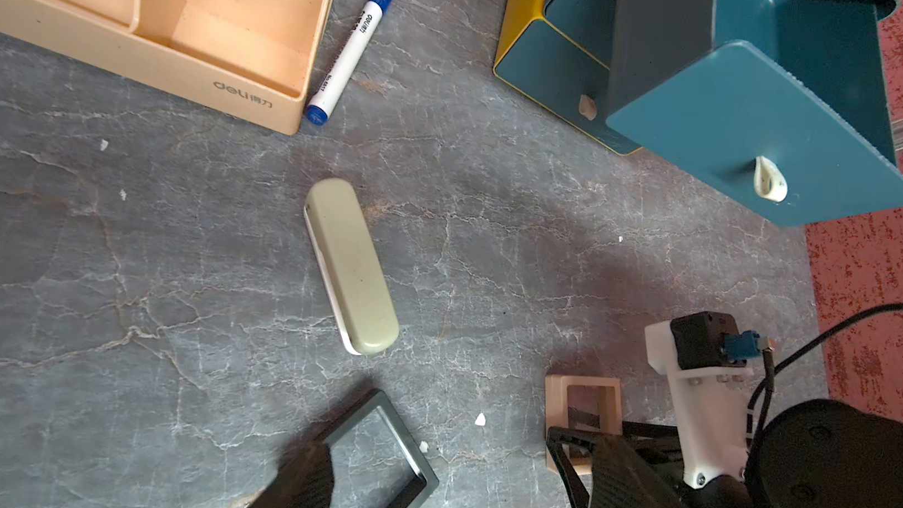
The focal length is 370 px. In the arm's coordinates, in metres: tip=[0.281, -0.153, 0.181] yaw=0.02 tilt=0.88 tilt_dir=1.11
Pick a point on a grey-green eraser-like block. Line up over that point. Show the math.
Grey-green eraser-like block: at (343, 245)
Where the gripper would land: (332, 401)
Error right in the picture ~ -0.008 m, ignoring height (the point only appears right of the landing spot because of the viewpoint)
Error up in the picture ~ 0.086 m
Picture right, in the arm's axes = (cos(yaw), sin(yaw)) = (cos(0.02), sin(0.02)) = (1.000, 0.020)
Picture up, in the arm's axes = (-sin(yaw), cos(yaw)) = (-0.020, 1.000)
Move = error right * picture right + error up * picture up = -0.008 * (1.000, 0.020) + 0.086 * (-0.020, 1.000) = (-0.010, 0.086) m
Target = tip + move = (0.281, -0.153) + (-0.010, 0.086) = (0.271, -0.067) m
Length of the move = sqrt((-0.010)**2 + 0.086**2) = 0.087 m
Lined up before the move (within 0.02 m)? 0.087 >= 0.02, so no
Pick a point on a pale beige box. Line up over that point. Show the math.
Pale beige box: at (188, 3)
Where the gripper would land: (332, 401)
Error right in the picture ~ -0.113 m
Error up in the picture ~ 0.233 m
Picture right, in the arm's axes = (cos(yaw), sin(yaw)) = (cos(0.02), sin(0.02)) = (1.000, 0.020)
Picture up, in the arm's axes = (-sin(yaw), cos(yaw)) = (-0.020, 1.000)
Move = error right * picture right + error up * picture up = -0.113 * (1.000, 0.020) + 0.233 * (-0.020, 1.000) = (-0.118, 0.231) m
Target = tip + move = (0.281, -0.153) + (-0.118, 0.231) = (0.163, 0.078) m
Length of the move = sqrt((-0.118)**2 + 0.231**2) = 0.259 m
Lined up before the move (within 0.02 m)? 0.259 >= 0.02, so no
